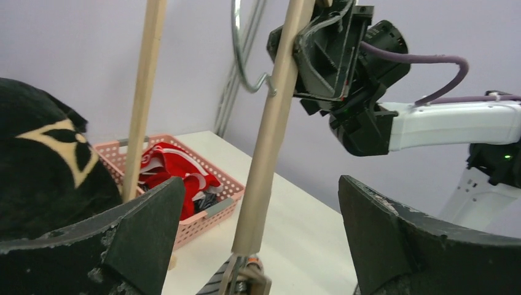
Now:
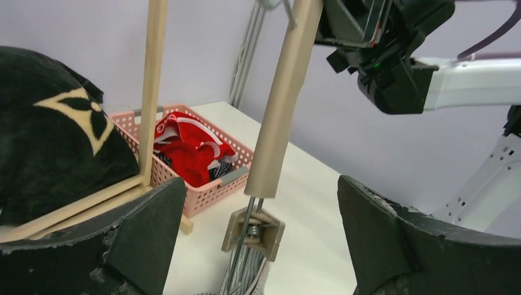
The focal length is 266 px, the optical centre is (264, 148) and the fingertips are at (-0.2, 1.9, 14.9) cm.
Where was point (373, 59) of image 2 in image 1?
[341, 105]
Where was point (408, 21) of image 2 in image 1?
[371, 75]
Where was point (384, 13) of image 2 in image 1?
[350, 72]
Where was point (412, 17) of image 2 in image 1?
[375, 72]
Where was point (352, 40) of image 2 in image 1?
[323, 96]
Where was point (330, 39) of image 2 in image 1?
[304, 93]
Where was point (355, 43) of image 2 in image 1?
[326, 97]
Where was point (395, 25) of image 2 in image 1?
[361, 76]
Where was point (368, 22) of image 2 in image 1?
[337, 81]
